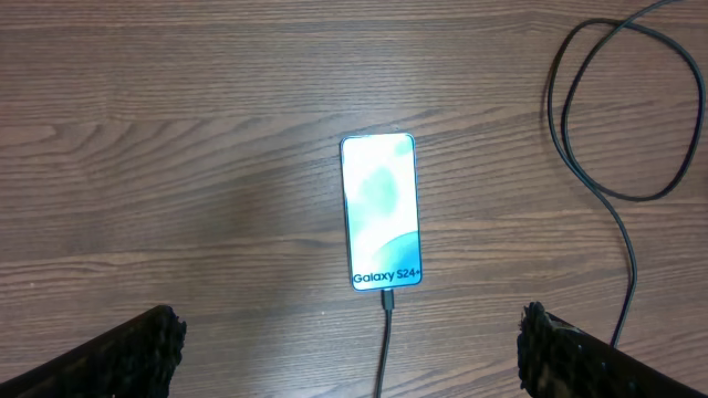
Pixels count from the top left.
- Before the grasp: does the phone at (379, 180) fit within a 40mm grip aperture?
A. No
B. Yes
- A
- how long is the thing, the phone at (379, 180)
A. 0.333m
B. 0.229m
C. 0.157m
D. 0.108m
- C
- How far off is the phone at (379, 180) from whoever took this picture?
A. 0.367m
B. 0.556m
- A
